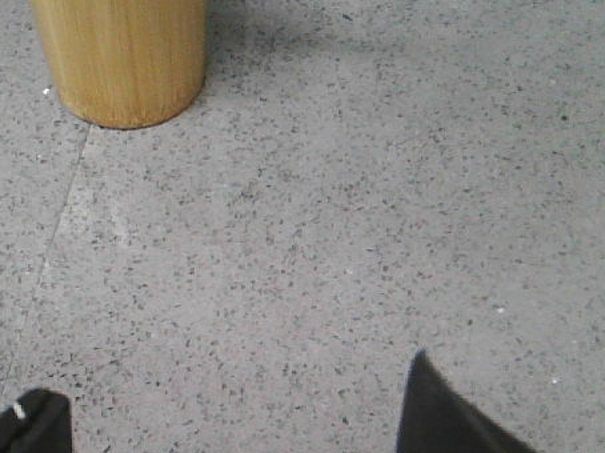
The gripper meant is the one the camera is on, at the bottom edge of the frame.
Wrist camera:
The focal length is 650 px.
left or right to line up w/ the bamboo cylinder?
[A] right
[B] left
[B]
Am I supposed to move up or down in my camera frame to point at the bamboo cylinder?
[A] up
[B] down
[A]
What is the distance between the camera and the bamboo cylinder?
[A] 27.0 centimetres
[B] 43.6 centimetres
[A]
